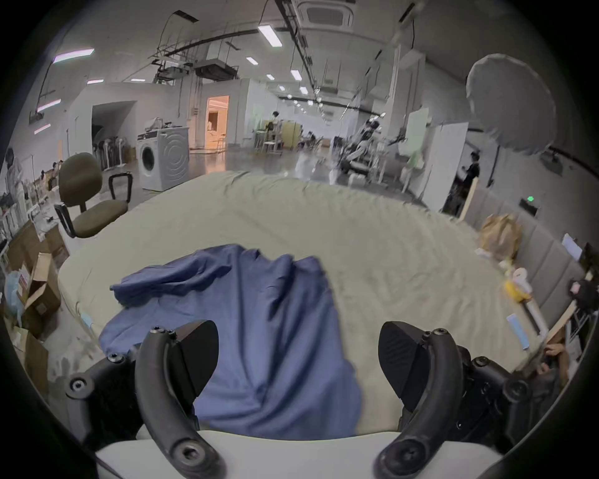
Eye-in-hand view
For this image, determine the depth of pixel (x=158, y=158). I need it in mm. 1566 millimeters
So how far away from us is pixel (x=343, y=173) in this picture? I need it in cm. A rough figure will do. 394 centimeters
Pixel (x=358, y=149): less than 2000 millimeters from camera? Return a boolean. false
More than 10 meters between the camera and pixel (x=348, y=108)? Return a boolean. false
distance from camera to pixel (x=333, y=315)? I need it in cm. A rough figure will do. 29 centimeters
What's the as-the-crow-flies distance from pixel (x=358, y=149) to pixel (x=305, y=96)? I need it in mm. 4240 millimeters
